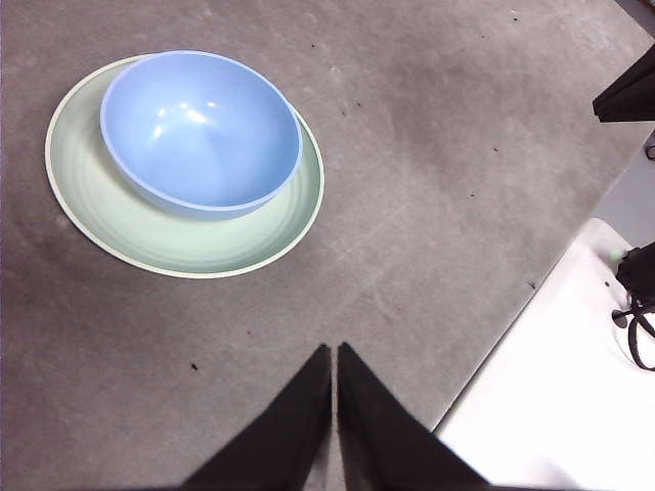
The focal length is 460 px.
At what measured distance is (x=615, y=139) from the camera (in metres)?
0.62

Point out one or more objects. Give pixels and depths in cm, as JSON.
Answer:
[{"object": "green plate", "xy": [124, 219], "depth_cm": 32.8}]

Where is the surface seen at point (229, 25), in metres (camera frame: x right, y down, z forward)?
(-0.103, -0.217, 0.459)

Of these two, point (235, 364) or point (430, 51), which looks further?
point (430, 51)

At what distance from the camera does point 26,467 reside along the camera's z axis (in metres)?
0.26

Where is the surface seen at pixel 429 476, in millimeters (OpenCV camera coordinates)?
(14, 34, 68)

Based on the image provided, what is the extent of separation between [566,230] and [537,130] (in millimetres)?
137

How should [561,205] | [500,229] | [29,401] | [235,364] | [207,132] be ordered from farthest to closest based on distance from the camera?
1. [561,205]
2. [500,229]
3. [207,132]
4. [235,364]
5. [29,401]

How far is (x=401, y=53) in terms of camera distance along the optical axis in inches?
21.02

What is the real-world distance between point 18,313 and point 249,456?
0.28 m

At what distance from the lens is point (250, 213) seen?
1.215ft

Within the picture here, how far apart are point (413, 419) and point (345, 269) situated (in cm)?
30.3

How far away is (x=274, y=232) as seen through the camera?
14.47 inches

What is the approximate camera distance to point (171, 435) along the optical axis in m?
0.29

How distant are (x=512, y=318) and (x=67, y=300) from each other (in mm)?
359

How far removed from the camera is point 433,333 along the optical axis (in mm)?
390

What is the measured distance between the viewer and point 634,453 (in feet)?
1.35

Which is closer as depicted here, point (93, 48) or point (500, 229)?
point (93, 48)
